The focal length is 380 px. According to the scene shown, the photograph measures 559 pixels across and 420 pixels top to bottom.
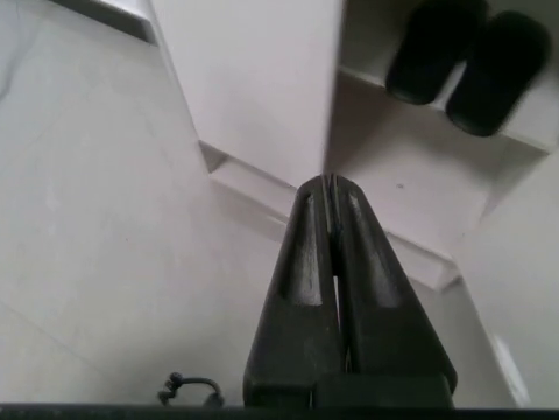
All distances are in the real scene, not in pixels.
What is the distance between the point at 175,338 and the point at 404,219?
519 mm

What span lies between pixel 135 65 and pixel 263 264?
2.362 ft

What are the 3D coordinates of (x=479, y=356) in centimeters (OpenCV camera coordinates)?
(38.4, 28.1, 71.2)

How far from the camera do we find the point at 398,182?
73.0 cm

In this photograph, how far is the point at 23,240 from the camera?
3.037 feet

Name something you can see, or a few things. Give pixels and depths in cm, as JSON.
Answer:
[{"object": "bottom shelf", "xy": [398, 175], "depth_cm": 73.8}]

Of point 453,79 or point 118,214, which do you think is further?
point 118,214

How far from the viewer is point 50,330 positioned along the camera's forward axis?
0.831 m

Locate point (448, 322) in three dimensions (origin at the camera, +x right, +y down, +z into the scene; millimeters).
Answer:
(339, 225, 747)

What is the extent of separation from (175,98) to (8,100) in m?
0.494

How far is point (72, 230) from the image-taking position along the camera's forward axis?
3.031ft

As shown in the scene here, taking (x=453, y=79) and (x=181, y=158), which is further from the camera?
(x=181, y=158)

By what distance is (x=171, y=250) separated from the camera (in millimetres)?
877

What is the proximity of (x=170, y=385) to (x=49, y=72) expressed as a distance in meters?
0.983

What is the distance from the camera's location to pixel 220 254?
858 millimetres

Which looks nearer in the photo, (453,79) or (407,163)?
(453,79)

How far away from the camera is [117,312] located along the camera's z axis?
83.4 cm

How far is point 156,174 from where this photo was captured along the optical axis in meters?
0.968
